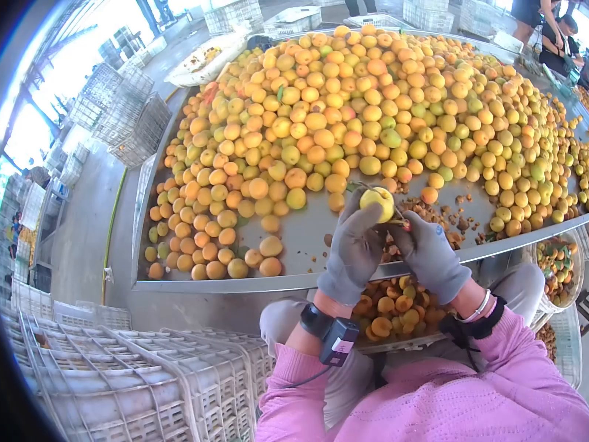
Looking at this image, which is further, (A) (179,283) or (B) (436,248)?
(A) (179,283)

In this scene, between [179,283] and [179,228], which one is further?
[179,228]

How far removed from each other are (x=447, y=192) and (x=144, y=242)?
0.804 meters

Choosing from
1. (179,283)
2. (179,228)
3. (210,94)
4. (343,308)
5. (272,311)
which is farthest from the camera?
(210,94)

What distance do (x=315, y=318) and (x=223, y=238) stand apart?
11.19 inches

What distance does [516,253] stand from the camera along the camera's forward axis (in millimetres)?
423

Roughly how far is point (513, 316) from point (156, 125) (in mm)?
2044

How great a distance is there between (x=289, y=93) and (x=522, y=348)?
670mm

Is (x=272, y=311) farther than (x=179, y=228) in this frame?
No

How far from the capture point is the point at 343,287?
0.278 meters

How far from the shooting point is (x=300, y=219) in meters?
0.491

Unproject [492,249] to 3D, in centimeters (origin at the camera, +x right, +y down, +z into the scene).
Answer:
(39.5, 5.8, 32.2)

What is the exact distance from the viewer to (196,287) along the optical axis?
1.419 feet

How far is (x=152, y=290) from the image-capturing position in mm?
460

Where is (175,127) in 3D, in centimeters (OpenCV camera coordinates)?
(-45.7, -33.9, 70.8)

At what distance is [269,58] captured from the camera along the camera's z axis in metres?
0.463

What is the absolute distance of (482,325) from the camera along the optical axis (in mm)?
220

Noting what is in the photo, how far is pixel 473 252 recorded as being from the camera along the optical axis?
13.23 inches

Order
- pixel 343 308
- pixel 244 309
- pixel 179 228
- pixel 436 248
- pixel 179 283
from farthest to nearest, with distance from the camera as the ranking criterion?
pixel 244 309
pixel 179 228
pixel 179 283
pixel 343 308
pixel 436 248

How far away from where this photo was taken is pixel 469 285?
0.232 metres

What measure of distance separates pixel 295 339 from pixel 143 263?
0.478m

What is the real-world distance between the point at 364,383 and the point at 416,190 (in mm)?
443

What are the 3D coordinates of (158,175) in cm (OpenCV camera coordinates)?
(-45.2, -14.6, 63.1)
